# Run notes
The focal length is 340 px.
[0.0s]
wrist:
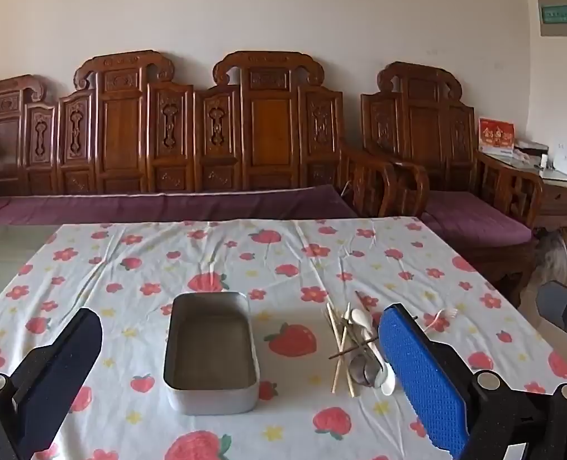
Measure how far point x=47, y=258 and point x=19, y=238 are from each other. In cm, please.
19.9

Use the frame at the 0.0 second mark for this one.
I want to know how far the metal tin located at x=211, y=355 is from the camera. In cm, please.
48.4

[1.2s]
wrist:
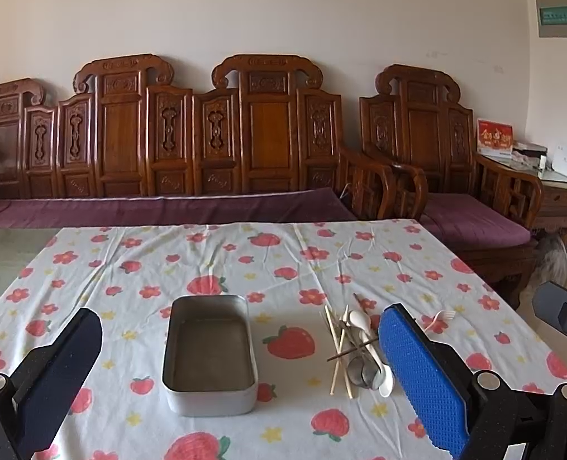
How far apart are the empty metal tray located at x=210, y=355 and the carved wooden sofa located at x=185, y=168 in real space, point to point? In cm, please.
115.2

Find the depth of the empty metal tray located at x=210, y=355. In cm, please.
49.1

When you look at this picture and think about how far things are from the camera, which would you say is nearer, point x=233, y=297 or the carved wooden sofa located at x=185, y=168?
point x=233, y=297

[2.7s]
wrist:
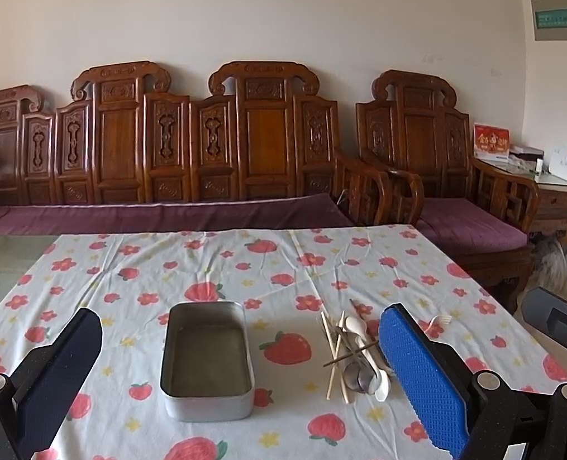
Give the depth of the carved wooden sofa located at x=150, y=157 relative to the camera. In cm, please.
146.3

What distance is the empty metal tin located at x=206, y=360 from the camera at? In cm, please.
49.6

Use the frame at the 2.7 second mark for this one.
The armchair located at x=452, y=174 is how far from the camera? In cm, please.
167.2

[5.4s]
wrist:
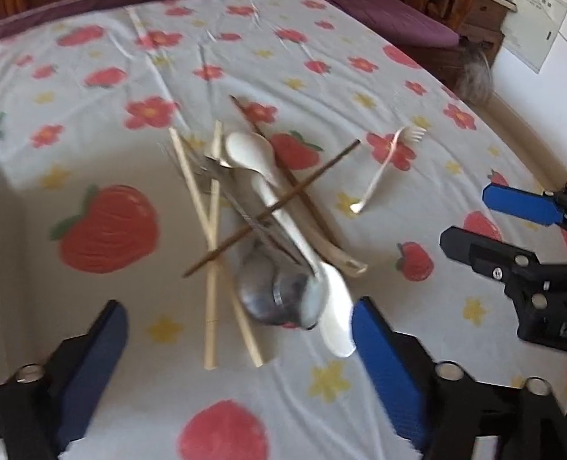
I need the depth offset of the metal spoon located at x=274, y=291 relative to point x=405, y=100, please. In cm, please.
-18.4

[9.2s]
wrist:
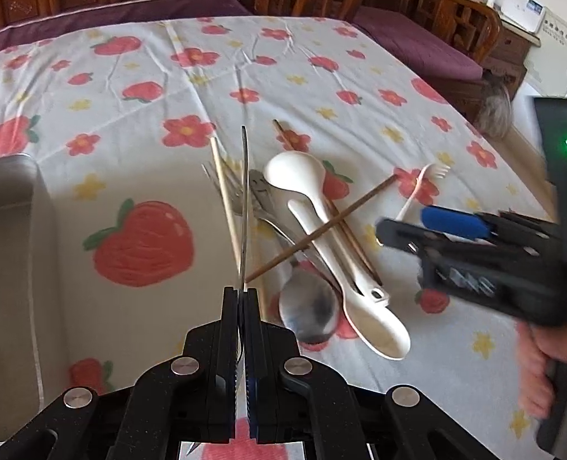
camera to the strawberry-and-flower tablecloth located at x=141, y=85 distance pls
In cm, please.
36.3

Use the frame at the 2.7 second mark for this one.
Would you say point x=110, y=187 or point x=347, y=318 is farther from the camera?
point x=110, y=187

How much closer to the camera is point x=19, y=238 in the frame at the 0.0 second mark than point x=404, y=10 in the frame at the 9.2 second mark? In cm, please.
49.0

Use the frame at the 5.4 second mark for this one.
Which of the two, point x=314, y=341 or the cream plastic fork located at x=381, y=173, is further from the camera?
cream plastic fork located at x=381, y=173

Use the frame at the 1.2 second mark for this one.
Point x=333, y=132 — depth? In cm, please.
155.5

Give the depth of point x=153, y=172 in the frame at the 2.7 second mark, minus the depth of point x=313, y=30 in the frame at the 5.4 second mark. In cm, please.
99.3

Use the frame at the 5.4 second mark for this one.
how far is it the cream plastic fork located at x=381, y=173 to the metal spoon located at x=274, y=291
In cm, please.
15.5

